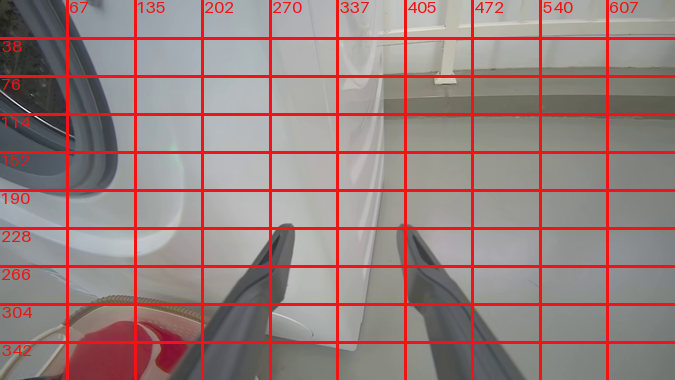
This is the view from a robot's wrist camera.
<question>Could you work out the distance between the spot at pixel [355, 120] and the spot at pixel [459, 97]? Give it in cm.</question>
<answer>about 73.7 cm</answer>
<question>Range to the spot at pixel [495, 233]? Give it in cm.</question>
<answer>about 51.6 cm</answer>
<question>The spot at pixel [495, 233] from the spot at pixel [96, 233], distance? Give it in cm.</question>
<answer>about 65.0 cm</answer>
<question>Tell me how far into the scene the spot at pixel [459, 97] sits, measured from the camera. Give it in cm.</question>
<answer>about 84.5 cm</answer>
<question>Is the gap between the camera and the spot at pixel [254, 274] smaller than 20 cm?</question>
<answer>yep</answer>
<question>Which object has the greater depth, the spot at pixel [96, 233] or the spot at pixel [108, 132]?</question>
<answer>the spot at pixel [96, 233]</answer>
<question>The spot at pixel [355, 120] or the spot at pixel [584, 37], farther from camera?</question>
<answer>the spot at pixel [584, 37]</answer>
